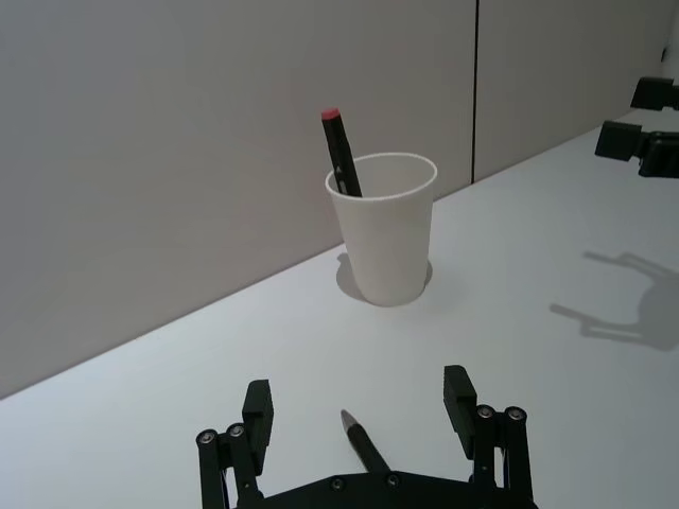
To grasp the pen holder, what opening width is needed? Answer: approx. 7.1 centimetres
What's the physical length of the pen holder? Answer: approx. 13.4 centimetres
